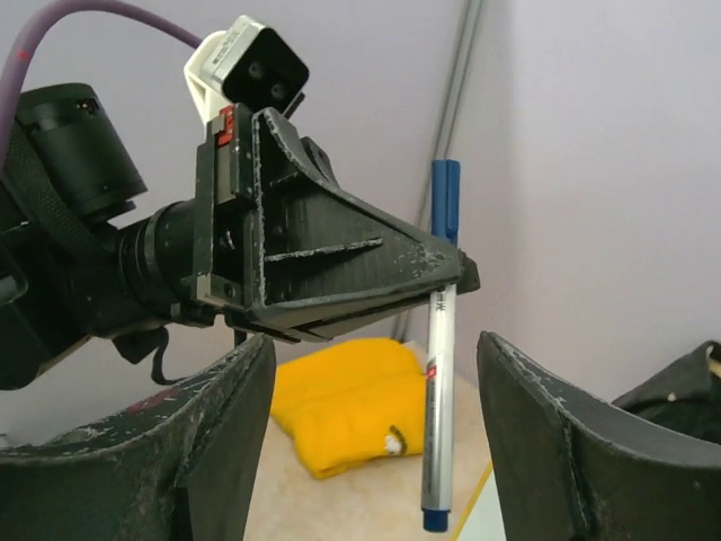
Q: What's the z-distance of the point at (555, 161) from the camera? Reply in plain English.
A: About 0.791 m from the camera.
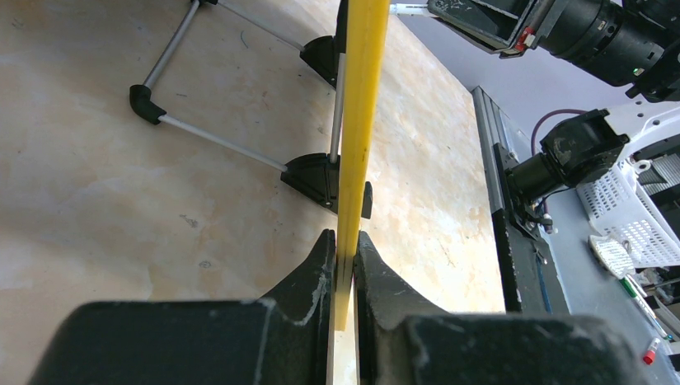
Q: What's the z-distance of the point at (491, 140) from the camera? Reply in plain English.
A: About 0.652 m from the camera.
